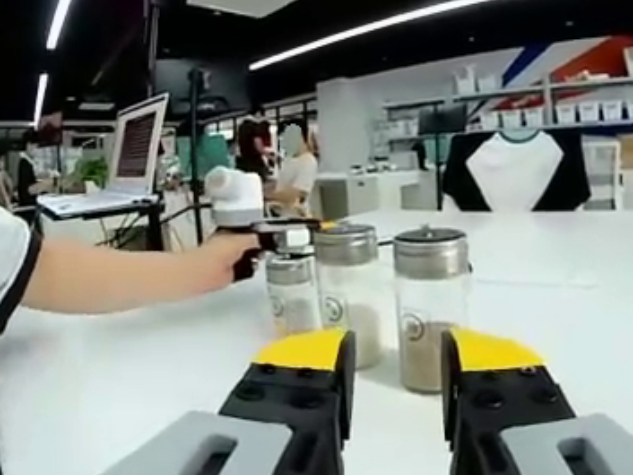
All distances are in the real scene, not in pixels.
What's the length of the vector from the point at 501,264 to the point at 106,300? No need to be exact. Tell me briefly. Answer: It comes to 56cm.
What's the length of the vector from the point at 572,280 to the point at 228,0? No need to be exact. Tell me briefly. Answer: It comes to 369cm.
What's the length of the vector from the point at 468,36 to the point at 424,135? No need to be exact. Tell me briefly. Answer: It comes to 197cm.
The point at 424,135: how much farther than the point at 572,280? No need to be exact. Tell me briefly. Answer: Estimated 358cm.
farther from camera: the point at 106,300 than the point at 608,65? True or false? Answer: false
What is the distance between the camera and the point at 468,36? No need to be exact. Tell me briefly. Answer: Estimated at 449cm.
